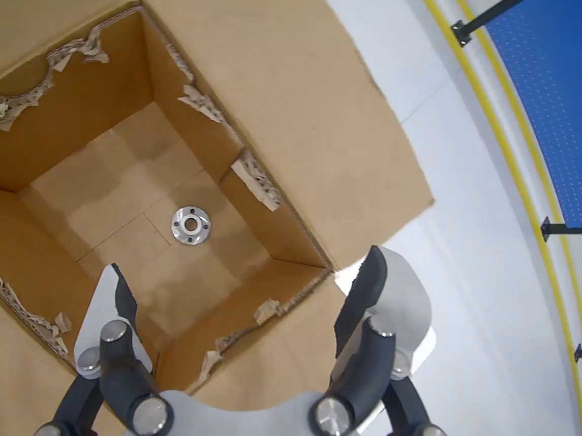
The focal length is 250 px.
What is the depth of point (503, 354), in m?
1.540
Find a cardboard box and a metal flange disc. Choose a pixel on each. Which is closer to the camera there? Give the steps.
Cardboard box: pixel (86, 118), depth ≈ 27.2 cm
Metal flange disc: pixel (190, 226), depth ≈ 35.4 cm
Depths: 27.2 < 35.4
Closer: cardboard box
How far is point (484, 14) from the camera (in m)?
1.188
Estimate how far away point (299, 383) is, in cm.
22.7
